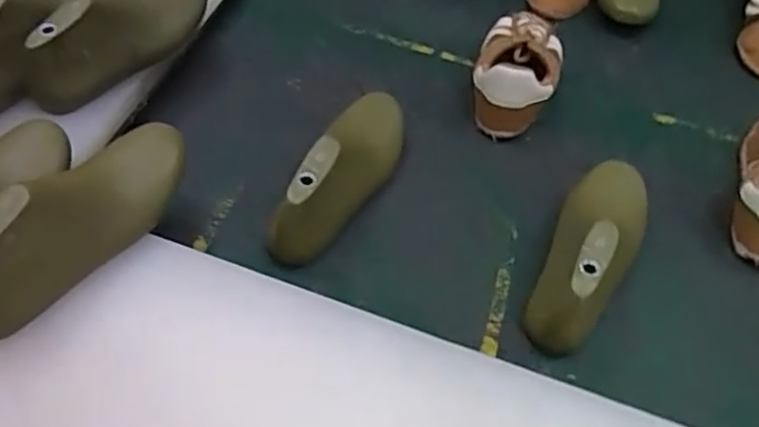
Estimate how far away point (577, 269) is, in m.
0.555
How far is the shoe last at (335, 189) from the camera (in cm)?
62.1
